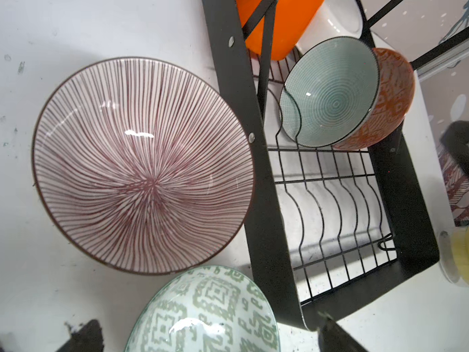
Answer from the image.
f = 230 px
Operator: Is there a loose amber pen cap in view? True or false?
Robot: false
